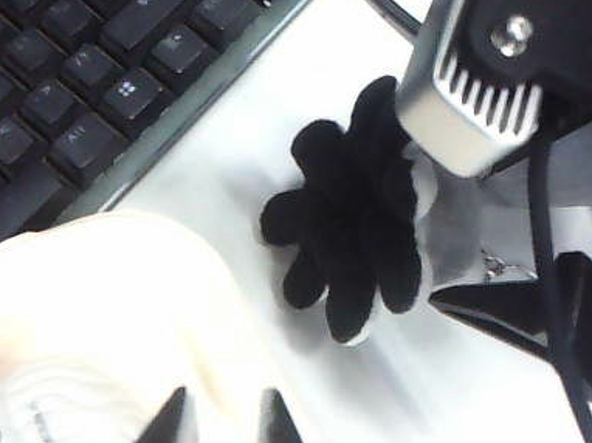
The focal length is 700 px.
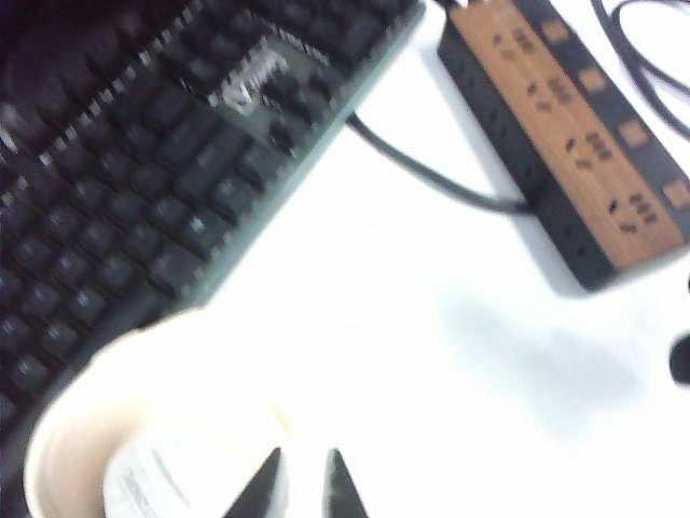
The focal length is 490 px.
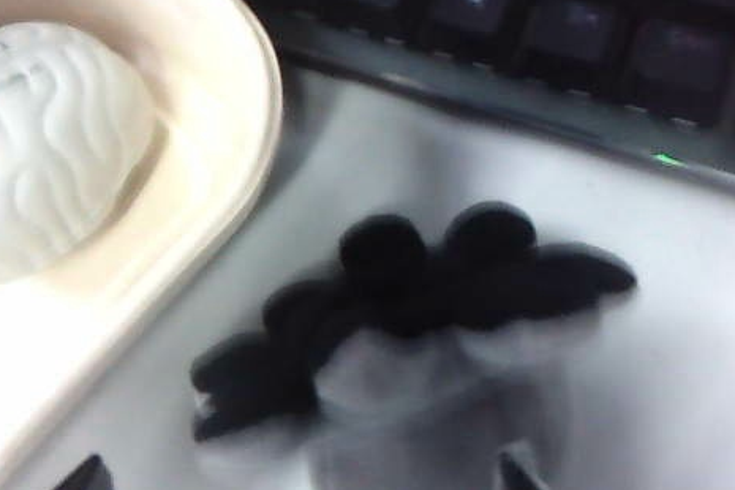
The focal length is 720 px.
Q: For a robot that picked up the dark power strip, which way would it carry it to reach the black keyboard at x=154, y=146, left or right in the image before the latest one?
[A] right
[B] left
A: [B] left
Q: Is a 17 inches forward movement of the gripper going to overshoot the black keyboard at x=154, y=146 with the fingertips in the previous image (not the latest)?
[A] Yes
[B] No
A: [A] Yes
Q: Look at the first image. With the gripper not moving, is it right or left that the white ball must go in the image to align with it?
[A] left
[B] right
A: [B] right
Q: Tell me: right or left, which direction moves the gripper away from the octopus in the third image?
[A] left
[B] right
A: [A] left
